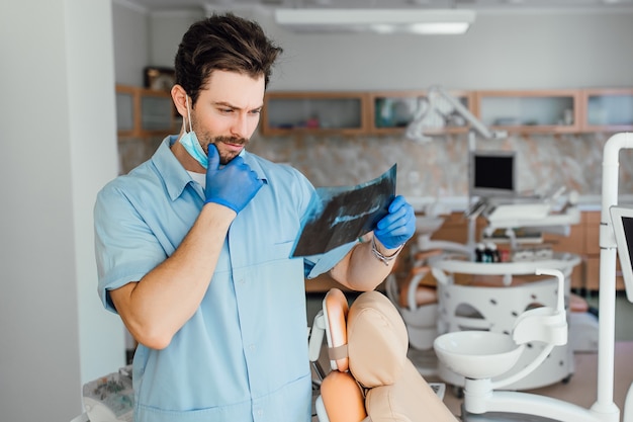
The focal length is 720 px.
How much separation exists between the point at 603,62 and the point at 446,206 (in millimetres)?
2311

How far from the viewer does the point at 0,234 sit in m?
2.72

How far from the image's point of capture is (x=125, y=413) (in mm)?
1879

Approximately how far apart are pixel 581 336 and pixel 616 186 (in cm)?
272

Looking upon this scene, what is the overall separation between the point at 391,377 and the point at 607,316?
3.22 ft

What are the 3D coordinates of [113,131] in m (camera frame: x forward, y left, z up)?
(2.95, 0.83, 0.33)

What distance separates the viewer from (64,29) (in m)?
2.59

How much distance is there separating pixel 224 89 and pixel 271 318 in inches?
18.7

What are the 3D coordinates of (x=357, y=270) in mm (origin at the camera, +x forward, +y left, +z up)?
(1692, -97, -141)

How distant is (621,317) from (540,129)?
1.94m

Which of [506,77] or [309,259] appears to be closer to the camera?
[309,259]

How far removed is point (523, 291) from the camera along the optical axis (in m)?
3.82

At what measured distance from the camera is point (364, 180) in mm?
7004

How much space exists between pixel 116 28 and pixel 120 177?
4.96m

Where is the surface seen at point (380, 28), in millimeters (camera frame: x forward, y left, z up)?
(4926, -441, 1249)

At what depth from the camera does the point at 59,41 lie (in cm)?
260

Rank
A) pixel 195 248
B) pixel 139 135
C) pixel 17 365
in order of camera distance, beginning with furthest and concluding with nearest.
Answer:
pixel 139 135 → pixel 17 365 → pixel 195 248

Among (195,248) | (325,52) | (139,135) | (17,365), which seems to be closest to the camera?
(195,248)

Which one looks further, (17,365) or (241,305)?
(17,365)

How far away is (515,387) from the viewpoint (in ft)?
12.8

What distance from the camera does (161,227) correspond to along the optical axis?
4.70 ft

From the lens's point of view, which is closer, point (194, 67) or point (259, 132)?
point (194, 67)

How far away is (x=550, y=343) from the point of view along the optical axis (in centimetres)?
223
